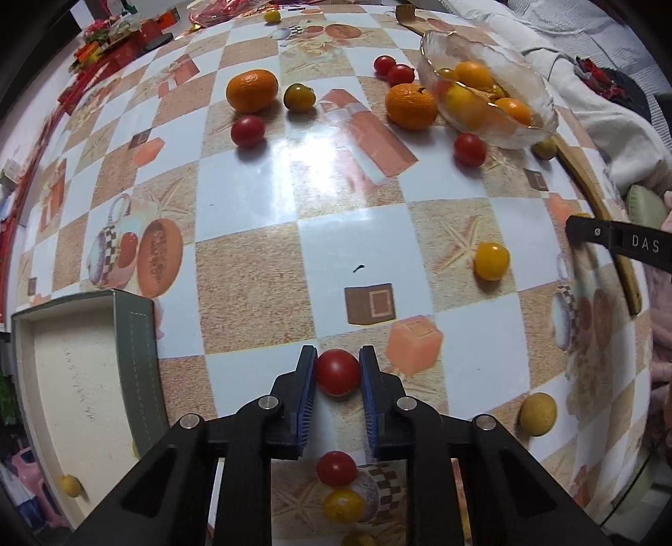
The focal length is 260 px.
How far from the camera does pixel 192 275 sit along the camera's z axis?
13.4 cm

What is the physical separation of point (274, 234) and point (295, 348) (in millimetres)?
63

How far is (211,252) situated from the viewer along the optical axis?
13.7cm

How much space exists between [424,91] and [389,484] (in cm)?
24.7

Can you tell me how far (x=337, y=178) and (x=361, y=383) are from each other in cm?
11.5

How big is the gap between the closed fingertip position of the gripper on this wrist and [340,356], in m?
0.017

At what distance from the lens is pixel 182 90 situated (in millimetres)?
167

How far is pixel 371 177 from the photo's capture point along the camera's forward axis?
147 millimetres

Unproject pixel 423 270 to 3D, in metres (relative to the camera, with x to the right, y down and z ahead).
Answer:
(0.047, -0.009, 0.137)

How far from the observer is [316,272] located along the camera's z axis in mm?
136

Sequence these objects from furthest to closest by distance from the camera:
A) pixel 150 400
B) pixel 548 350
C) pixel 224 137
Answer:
1. pixel 224 137
2. pixel 548 350
3. pixel 150 400

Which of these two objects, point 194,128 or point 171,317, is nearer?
point 171,317

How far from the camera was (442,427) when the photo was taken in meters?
0.065

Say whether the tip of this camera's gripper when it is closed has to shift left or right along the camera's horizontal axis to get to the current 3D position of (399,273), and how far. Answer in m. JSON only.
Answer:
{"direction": "right", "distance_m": 0.033}

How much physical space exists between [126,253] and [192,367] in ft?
0.317

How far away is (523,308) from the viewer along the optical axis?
13.4cm

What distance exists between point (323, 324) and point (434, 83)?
17.2 cm

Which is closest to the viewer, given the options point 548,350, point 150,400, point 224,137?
point 150,400

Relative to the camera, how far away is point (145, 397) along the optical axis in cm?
10.3

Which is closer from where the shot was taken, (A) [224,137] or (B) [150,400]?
(B) [150,400]

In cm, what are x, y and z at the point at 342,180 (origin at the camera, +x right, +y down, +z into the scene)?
(0.2, -6.3, 14.6)

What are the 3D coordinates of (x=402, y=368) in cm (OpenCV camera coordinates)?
(3.3, 4.2, 12.8)

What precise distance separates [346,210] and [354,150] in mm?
45

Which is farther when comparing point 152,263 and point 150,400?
point 152,263

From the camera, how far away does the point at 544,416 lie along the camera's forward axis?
101 mm

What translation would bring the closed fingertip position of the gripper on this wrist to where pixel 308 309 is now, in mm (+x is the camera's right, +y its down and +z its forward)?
(-15, -23, 2)

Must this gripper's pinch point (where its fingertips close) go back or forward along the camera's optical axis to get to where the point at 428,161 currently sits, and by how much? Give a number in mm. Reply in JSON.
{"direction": "forward", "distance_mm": 20}
